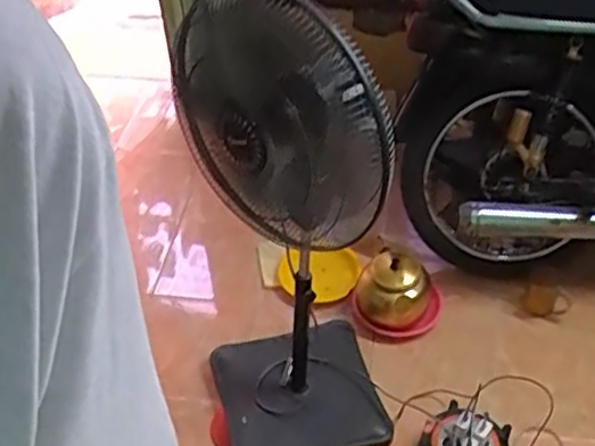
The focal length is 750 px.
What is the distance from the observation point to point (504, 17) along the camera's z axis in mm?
1607

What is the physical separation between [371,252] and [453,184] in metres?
0.28

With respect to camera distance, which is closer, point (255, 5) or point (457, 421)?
point (255, 5)

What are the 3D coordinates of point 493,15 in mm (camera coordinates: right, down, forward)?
(437, -464, 1655)

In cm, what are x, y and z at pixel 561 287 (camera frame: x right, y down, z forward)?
(63.7, 15.5, 178.0)

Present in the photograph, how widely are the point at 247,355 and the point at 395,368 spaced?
357 millimetres

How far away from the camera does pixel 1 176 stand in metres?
0.21

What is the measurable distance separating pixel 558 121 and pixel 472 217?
15.26 inches

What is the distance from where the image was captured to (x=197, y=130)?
1.30 metres

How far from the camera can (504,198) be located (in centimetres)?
183.2

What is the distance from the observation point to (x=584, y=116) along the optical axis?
185.2 cm

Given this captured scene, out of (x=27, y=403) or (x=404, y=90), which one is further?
(x=404, y=90)

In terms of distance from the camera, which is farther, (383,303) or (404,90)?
(404,90)

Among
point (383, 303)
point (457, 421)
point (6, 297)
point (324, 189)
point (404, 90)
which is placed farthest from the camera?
point (404, 90)

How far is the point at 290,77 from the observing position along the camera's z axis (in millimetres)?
1041

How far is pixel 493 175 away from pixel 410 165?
23.3 centimetres

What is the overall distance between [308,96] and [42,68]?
905mm

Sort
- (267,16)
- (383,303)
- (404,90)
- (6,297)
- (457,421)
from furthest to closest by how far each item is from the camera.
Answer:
(404,90), (383,303), (457,421), (267,16), (6,297)

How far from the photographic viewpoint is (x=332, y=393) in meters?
1.69

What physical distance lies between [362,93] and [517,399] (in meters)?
0.84

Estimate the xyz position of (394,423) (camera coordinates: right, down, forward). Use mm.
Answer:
(212, 441, 1630)

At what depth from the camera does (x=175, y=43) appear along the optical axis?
124.6 centimetres

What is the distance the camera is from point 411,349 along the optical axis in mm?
1790
